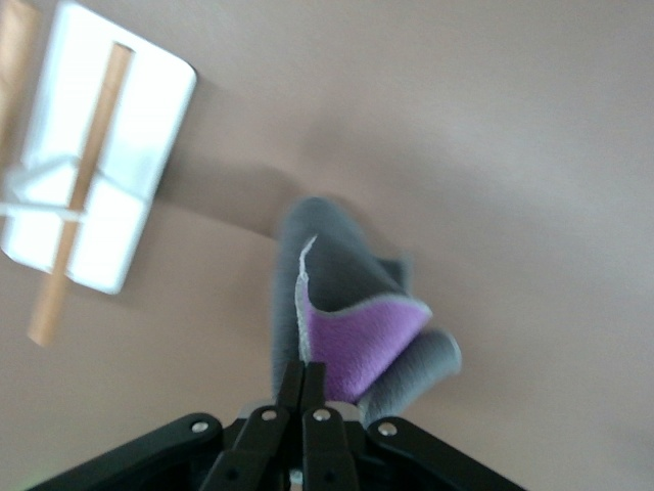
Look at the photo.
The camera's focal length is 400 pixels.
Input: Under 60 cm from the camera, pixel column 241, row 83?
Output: yes
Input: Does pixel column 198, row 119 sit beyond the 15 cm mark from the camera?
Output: yes
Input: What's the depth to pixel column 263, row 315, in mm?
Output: About 442 mm.
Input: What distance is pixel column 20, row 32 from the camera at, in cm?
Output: I'd say 21.0 cm.
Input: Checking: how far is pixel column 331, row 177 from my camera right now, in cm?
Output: About 38.6 cm from the camera.
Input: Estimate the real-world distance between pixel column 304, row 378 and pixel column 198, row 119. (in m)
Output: 0.284 m or so.
